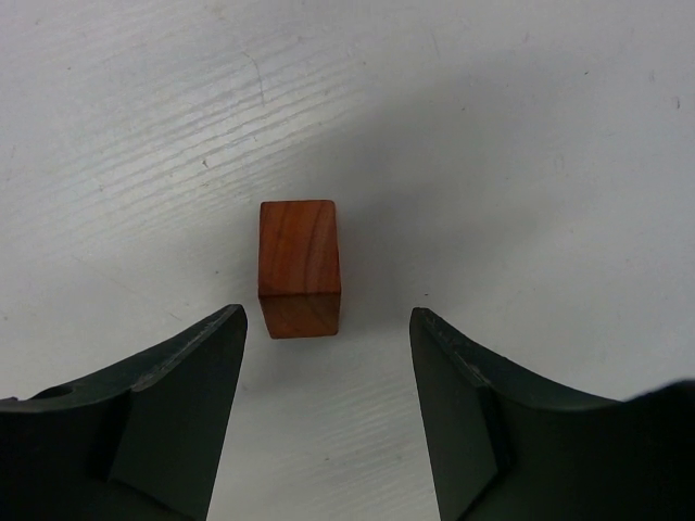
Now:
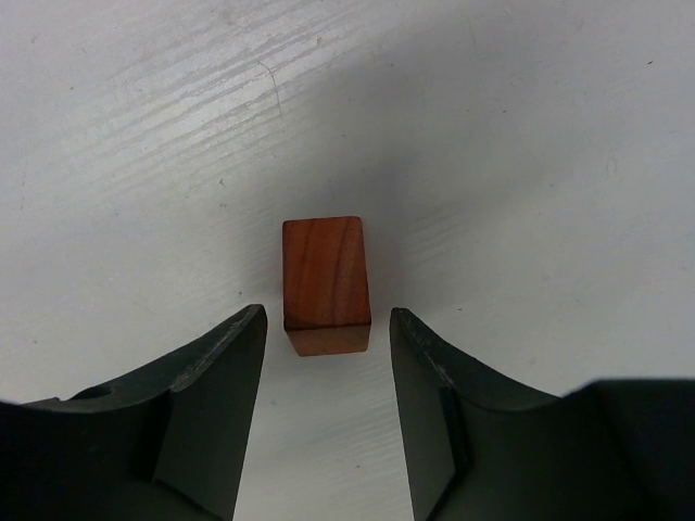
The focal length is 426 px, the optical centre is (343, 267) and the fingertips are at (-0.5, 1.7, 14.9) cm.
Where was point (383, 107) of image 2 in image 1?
[357, 101]
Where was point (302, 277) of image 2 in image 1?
[277, 250]
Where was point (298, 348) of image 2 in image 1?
[269, 324]
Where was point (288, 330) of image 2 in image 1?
[261, 298]
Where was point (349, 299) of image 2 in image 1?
[320, 270]
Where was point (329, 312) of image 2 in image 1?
[301, 281]
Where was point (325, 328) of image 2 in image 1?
[297, 296]
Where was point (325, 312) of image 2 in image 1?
[297, 281]
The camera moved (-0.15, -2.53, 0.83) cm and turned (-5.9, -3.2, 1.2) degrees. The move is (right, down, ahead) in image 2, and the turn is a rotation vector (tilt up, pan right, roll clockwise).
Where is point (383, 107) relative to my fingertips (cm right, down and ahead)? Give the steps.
Match in image 1: (357, 101)
Lens distortion: small
Corrected for the turn = (357, 101) rotated by (5.9, 3.2, -1.2) degrees = (378, 47)
Disparity in y = 47 - 107 = -60 px
Pixels from centre = 47 - 267 = -220 px
Depth = (focal length * move down - pixels from centre * move ahead) / disparity = (426 * (-2.53) - (-220) * 0.83) / (-60) = (-1077.78 - (-182.6)) / (-60) = -895.18 / (-60) = 14.9 cm
Right of the camera = (x - centre x) * depth / focal length = (383 - 343) * 14.9 / 426 = 1.4 cm
Down from the camera = (y - centre y) * depth / focal length = (107 - 267) * 14.9 / 426 = -5.6 cm
From the fingertips = (right, down, depth) - fingertips = (1.4, -5.6, 14.9) - (-0.5, 1.7, 14.9) = (1.9, -7.3, 0.0) cm
Would the fingertips close on that exact spot? no
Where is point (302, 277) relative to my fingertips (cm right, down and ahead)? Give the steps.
Match in image 1: (277, 250)
Lens distortion: small
Corrected for the turn = (277, 250) rotated by (5.9, 3.2, -1.2) degrees = (300, 207)
Disparity in y = 207 - 277 = -70 px
Pixels from centre = 207 - 267 = -60 px
Depth = (focal length * move down - pixels from centre * move ahead) / disparity = (426 * (-2.53) - (-60) * 0.83) / (-70) = (-1077.78 - (-49.8)) / (-70) = -1027.98 / (-70) = 14.7 cm
Right of the camera = (x - centre x) * depth / focal length = (302 - 343) * 14.7 / 426 = -1.4 cm
Down from the camera = (y - centre y) * depth / focal length = (277 - 267) * 14.7 / 426 = 0.3 cm
From the fingertips = (right, down, depth) - fingertips = (-1.4, 0.3, 14.7) - (-0.5, 1.7, 14.9) = (-0.9, -1.4, -0.2) cm
Would the fingertips close on that exact spot? maybe
